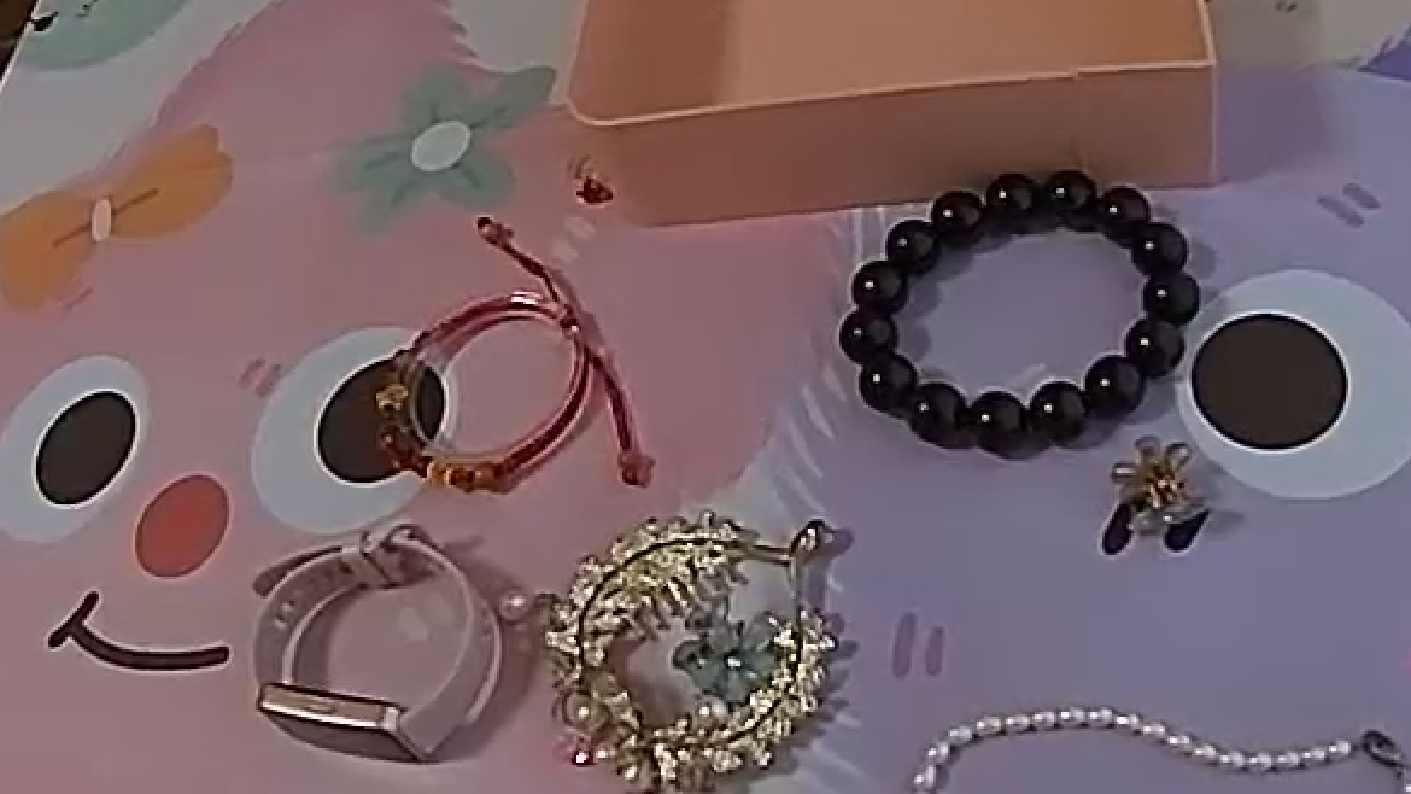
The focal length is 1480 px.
Is the gold brooch @ (760, 681) under 150 mm across? Return JSON.
Answer:
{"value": true}
To place the pink box @ (896, 6) at the gold brooch @ (760, 681), would a person move it down or up in the picture? Return JSON.
Answer:
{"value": "down"}
